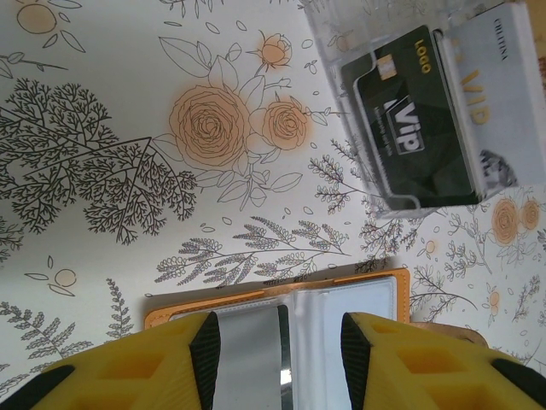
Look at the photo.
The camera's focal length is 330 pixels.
### How far is the fingertip position from the card holder at (246, 301)? Reply in plain English.
From the fingertips, the distance to the card holder at (246, 301) comes to 7.3 centimetres.

### what depth is the white card at (490, 86) at
Reply in plain English.
The range from the camera to the white card at (490, 86) is 16.4 centimetres.

### How far does the black card at (418, 136) sit from the gripper fingertips? Reply in plain English.
The gap between the jaw tips and the black card at (418, 136) is about 13.3 centimetres.

